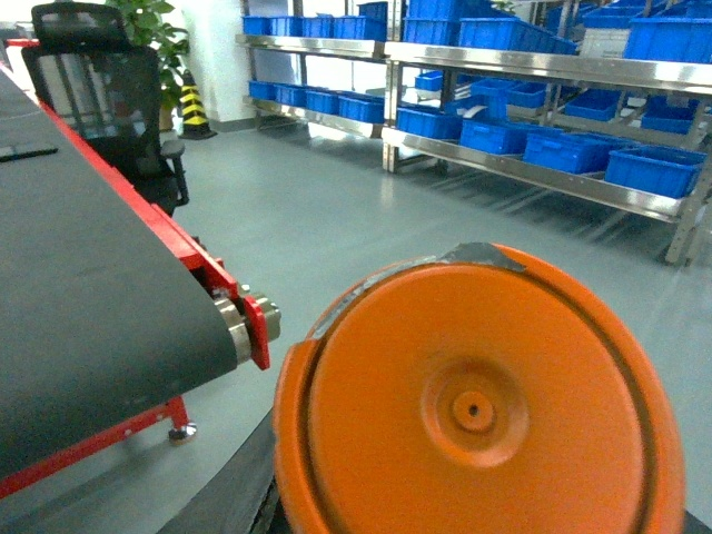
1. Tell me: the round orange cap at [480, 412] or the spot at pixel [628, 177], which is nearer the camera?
The round orange cap at [480, 412]
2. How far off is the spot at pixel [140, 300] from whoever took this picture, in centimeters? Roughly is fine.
51 cm
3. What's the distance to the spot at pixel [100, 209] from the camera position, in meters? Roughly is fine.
0.75 m
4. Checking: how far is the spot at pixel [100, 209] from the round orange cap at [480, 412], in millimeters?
830 mm
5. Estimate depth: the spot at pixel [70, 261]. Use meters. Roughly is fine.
0.59 m
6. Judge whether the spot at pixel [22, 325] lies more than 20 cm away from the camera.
Yes
